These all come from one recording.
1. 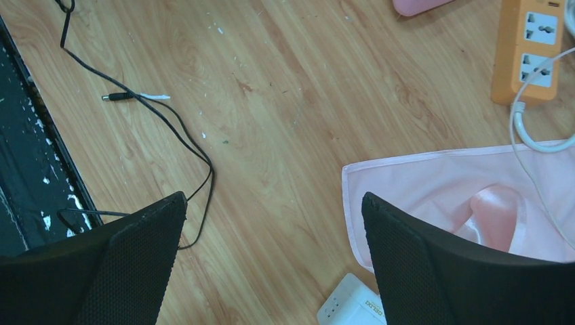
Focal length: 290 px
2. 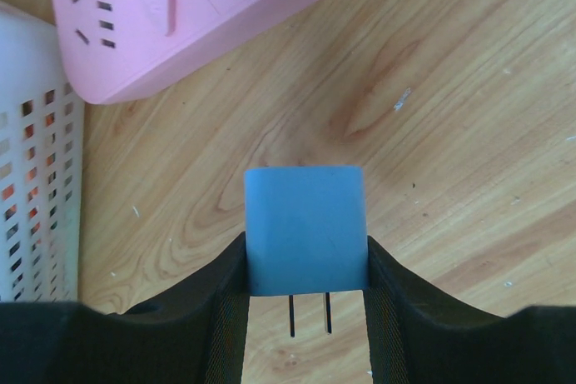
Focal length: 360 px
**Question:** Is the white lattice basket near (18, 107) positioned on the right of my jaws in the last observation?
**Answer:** Nope

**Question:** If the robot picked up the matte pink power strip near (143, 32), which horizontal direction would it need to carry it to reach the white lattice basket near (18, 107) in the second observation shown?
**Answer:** Left

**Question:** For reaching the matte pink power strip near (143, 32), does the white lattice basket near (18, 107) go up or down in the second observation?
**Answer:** Up

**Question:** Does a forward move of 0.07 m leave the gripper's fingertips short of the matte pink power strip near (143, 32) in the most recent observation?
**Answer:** Nope

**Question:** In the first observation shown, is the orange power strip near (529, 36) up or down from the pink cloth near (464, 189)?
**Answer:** Up

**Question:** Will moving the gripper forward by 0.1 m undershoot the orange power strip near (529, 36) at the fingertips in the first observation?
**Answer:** Yep

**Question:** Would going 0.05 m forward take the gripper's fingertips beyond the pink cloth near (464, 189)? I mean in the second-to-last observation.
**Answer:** Nope

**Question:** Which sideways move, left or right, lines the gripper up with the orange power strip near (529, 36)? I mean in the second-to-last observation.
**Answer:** Right

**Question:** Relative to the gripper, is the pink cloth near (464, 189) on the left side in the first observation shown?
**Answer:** Nope

